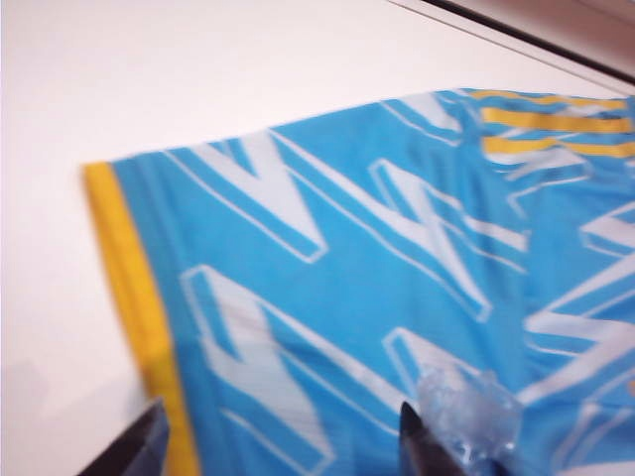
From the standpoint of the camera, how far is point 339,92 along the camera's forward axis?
27.3 cm

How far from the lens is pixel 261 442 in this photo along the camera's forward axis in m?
0.174

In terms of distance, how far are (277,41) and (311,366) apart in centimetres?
19.5

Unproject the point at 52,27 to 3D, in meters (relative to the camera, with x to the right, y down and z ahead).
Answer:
(-0.138, -0.107, 0.227)

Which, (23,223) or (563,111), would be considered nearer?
(23,223)

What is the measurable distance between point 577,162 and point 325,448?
257 mm

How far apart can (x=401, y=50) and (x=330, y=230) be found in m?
0.158

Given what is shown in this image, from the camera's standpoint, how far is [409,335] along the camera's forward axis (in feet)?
0.700

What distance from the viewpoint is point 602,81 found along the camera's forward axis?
378 millimetres

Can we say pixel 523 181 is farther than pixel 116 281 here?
Yes

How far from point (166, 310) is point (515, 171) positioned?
0.738 feet

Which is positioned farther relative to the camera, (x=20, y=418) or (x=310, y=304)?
(x=310, y=304)

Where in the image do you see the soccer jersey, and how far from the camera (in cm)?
[134, 297], 18.3 cm

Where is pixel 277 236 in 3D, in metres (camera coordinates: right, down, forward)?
(-0.023, -0.001, 0.216)

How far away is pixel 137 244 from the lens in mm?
192

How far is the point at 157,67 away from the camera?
0.237 metres

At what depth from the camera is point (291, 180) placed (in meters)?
0.233

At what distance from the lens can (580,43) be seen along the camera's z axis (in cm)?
39.6
